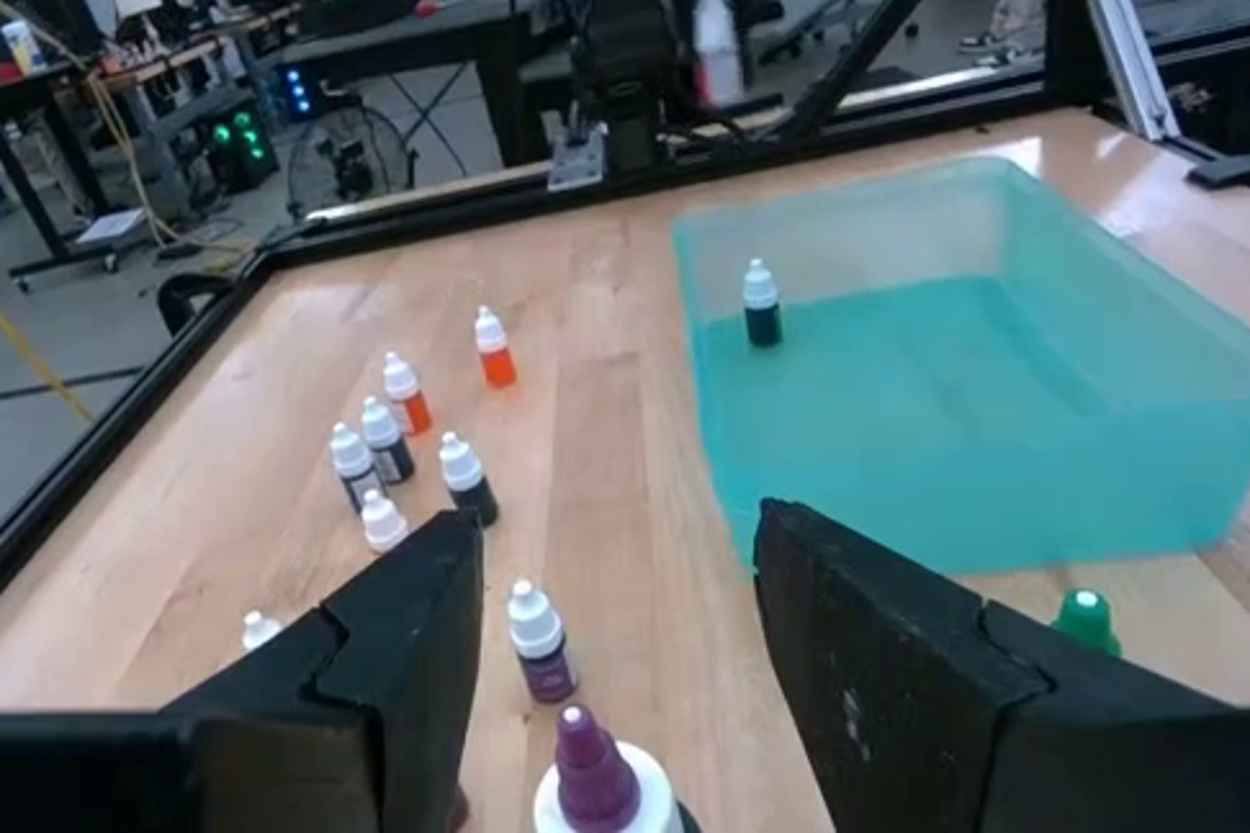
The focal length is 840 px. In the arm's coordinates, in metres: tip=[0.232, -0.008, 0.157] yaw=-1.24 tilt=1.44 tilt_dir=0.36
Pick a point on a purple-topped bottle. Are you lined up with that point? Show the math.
Purple-topped bottle: pixel (590, 770)
Going straight down, the gripper lands: below the picture
Gap right in the picture ≈ -0.013 m
Gap up in the picture ≈ 0.008 m
Picture right, in the arm's axes = (cos(yaw), sin(yaw)) = (cos(-1.24), sin(-1.24)) = (0.325, -0.946)
Picture up, in the arm's axes = (-sin(yaw), cos(yaw)) = (0.946, 0.325)
Move = gap right × picture right + gap up × picture up = -0.013 × (0.325, -0.946) + 0.008 × (0.946, 0.325) = (0.003, 0.015) m
Goal = tip + move = (0.232, -0.008) + (0.003, 0.015) = (0.235, 0.007) m
Distance to move = √(0.003² + 0.015²) = 0.015 m
Lined up (within 0.02 m)? 0.015 < 0.02, so yes
